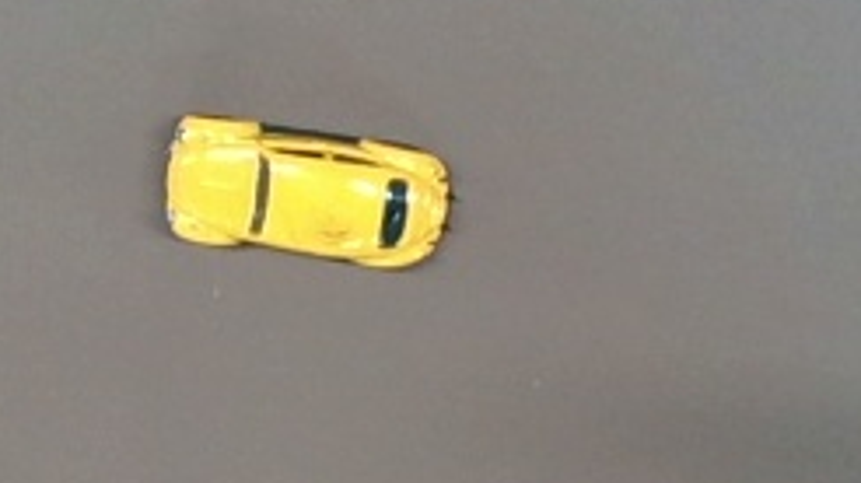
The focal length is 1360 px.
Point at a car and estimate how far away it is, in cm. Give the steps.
Location: (306, 194)
Edges: (164, 174), (449, 212)
Apparent span = sqrt((449 - 164)^2 + (212 - 174)^2) = 288 px
Actual span ≈ 10.7 cm
Distance from the camera = focal length * actual span / apparent span = 1360 * 10.7 / 288 = 50.5 cm
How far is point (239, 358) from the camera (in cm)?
54.8
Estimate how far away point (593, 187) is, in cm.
52.3
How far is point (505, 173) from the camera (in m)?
0.523
